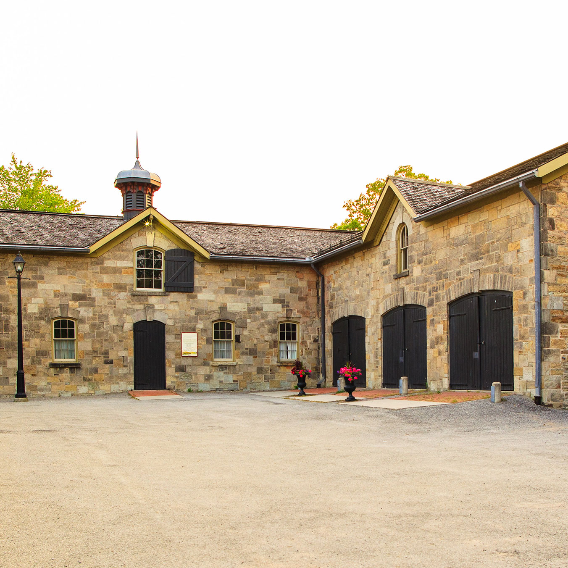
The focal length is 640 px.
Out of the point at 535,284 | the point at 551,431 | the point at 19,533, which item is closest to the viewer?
the point at 19,533

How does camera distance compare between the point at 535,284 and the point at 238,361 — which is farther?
the point at 238,361

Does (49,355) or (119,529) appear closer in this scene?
(119,529)

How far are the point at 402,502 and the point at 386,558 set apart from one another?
5.23ft

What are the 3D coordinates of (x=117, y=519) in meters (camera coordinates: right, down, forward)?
(-1.43, 2.01, 5.52)

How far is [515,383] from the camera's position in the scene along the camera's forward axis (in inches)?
571

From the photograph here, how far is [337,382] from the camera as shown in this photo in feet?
79.4

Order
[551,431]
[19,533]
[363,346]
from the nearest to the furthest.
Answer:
[19,533] → [551,431] → [363,346]

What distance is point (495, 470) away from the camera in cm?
749

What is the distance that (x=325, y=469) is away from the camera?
7.77 m

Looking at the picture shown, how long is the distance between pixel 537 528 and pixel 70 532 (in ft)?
12.1

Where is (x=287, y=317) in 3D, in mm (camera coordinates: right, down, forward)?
(141, 1331, 25375)

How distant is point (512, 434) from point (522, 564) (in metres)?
6.71

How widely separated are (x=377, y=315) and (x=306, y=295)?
17.2 feet

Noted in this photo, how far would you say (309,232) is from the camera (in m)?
29.3

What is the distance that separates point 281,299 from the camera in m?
25.4

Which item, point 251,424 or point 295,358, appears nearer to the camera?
point 251,424

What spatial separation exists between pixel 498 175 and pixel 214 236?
12.7 m

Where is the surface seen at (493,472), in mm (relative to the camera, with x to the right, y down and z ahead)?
(2400, 2154, 7387)

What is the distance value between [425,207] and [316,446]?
34.8 feet

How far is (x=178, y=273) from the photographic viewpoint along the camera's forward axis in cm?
2408

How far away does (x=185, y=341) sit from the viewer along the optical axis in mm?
23969

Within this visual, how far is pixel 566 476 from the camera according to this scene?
704 cm
